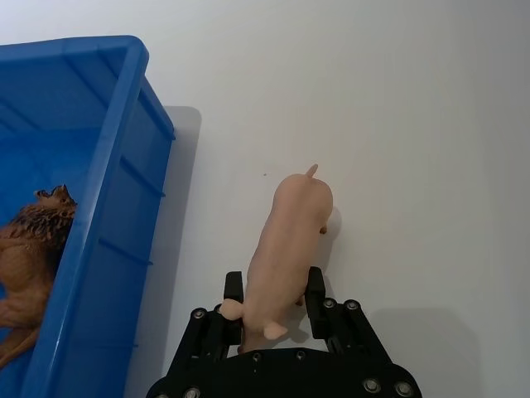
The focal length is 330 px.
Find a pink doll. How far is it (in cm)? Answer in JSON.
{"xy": [290, 232], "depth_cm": 15.1}
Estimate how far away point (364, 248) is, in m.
0.194
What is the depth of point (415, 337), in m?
0.171
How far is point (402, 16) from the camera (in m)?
0.268
